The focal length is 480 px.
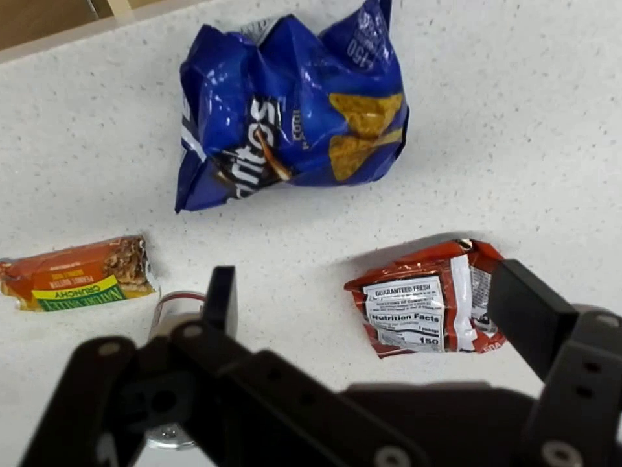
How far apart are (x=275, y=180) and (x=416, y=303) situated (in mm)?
147

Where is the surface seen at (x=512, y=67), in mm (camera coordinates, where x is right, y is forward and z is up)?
(110, 270, 91)

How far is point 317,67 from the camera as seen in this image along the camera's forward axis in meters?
0.22

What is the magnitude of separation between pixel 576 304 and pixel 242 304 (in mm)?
266

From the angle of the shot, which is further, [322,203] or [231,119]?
[322,203]

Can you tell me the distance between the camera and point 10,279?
32.4cm

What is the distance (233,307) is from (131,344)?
0.04 metres

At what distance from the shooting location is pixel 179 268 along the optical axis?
1.175 ft

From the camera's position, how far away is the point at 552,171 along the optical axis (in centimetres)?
31.5

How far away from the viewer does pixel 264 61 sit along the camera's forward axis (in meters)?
0.22

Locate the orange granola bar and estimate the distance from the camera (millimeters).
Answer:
[69, 275], 320 millimeters

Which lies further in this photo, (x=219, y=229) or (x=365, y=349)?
(x=365, y=349)

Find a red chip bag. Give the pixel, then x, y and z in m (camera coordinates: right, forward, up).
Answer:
(406, 311), at (0.065, 0.334, -0.054)

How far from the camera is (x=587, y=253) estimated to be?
362 mm

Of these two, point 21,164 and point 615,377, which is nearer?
point 615,377

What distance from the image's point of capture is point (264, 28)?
0.813ft

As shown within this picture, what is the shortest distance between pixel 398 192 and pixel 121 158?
0.18 meters

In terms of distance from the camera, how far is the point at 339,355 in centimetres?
43.3

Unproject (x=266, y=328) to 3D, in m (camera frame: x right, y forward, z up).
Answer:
(-0.039, 0.406, -0.082)
